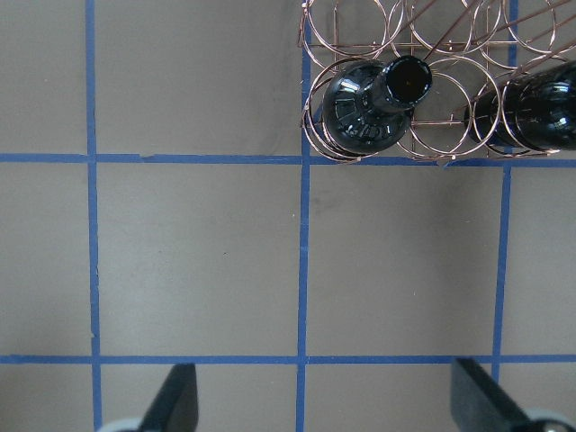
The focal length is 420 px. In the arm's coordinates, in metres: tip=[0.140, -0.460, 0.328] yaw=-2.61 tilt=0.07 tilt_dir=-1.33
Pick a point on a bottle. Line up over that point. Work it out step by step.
Bottle: pixel (373, 96)
Where the gripper would land: (296, 257)
Offset right in the picture ~ 0.043 m
Offset up in the picture ~ 0.130 m
Picture right, in the arm's axes = (cos(yaw), sin(yaw)) = (cos(-2.61), sin(-2.61)) = (-0.862, -0.507)
Picture up, in the arm's axes = (-sin(yaw), cos(yaw)) = (0.507, -0.862)
Move = offset right * picture right + offset up * picture up = 0.043 * (-0.862, -0.507) + 0.130 * (0.507, -0.862) = (0.029, -0.134) m
New position = tip + move = (0.140, -0.460) + (0.029, -0.134) = (0.169, -0.594) m
Length of the move = sqrt(0.029**2 + (-0.134)**2) = 0.137 m
Lined up before the move (within 0.02 m)? 0.137 >= 0.02, so no
